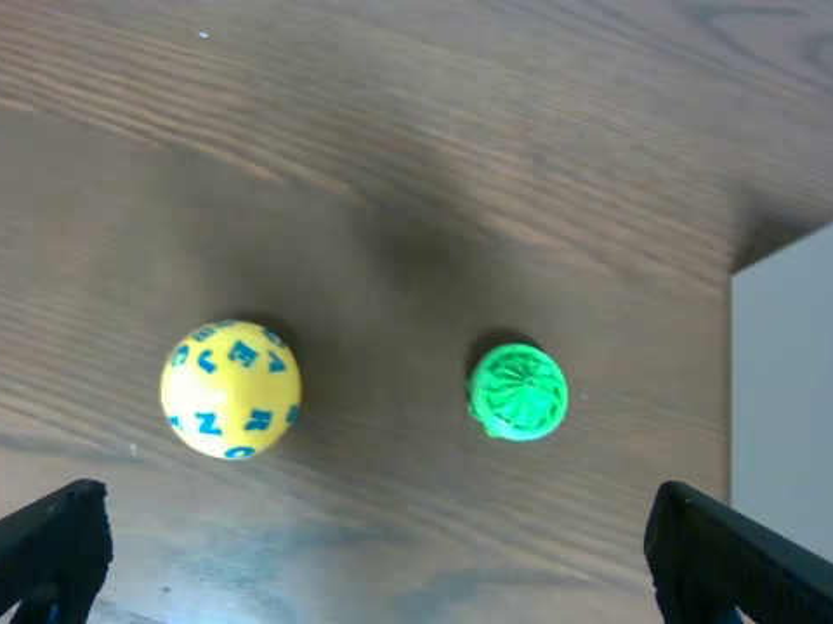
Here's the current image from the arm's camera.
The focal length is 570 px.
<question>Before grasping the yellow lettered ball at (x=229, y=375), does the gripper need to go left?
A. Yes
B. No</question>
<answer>A</answer>
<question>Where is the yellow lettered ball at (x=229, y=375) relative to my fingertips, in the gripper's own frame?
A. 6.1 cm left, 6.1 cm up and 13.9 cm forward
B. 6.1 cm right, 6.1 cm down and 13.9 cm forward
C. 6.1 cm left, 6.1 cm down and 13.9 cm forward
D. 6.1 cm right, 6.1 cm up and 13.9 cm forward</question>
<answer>C</answer>
